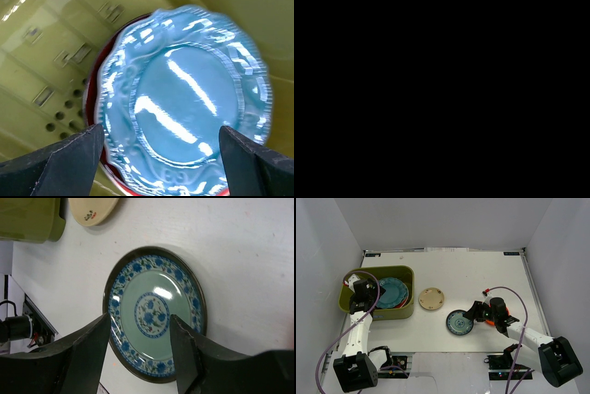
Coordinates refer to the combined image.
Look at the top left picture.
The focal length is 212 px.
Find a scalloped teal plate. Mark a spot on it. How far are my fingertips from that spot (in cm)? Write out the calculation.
Where the fingertips would meet: pixel (160, 129), depth ≈ 14.9 cm
Scalloped teal plate: pixel (183, 104), depth ≈ 22.5 cm
Ahead = object depth − fingertip depth = 22.5 − 14.9 = 7.6 cm
Right of the fingertips ≈ 2.1 cm
Down from the fingertips ≈ -1.9 cm
Straight-line distance = √(ahead² + right² + down²) = √(7.6² + 2.1² + (-1.9)²) = 8.1 cm
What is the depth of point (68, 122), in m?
0.237
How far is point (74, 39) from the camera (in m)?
0.236
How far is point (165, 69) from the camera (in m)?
0.215
